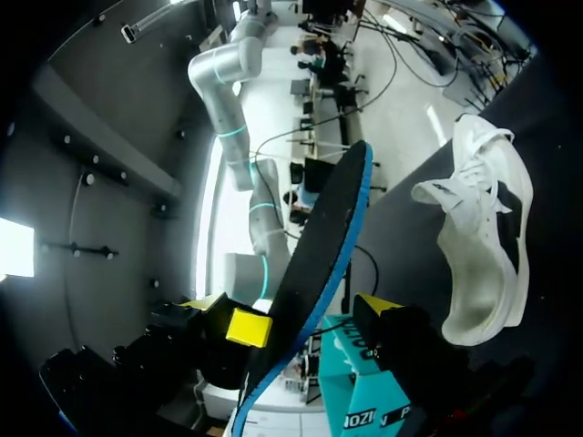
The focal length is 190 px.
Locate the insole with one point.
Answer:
[319, 264]

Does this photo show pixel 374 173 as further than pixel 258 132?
No

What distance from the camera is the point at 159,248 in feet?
9.060

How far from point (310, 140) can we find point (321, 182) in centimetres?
152.0

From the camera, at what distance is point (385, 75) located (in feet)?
5.291

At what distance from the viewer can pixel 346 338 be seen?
15.89 inches

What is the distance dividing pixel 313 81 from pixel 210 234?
3795 millimetres

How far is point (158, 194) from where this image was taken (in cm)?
252.4

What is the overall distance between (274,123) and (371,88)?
83.13 inches

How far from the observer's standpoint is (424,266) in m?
0.324

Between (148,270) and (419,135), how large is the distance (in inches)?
153.44

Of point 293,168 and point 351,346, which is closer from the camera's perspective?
point 351,346

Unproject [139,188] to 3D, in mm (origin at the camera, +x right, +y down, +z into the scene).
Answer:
(-2220, -519, 2130)

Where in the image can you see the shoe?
[483,245]

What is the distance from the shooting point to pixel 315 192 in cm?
209.4

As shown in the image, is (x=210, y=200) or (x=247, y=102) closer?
(x=210, y=200)

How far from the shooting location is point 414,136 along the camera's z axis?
134.6cm

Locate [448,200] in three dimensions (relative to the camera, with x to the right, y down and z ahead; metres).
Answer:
(0.126, -0.018, 0.116)

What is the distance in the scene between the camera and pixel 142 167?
181.4 cm
